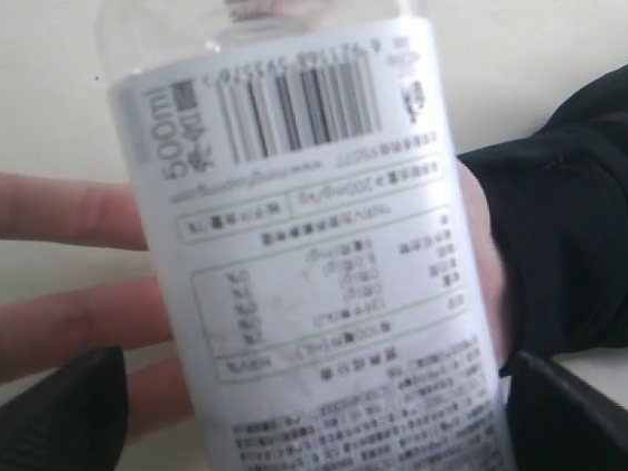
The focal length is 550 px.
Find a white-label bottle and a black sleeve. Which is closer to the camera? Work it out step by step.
White-label bottle: at (283, 133), depth ≈ 7.9 cm
Black sleeve: at (582, 195), depth ≈ 19.9 cm
Depths: 7.9 < 19.9
Answer: white-label bottle
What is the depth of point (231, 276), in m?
0.081
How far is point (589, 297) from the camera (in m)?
0.198
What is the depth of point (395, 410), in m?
0.086
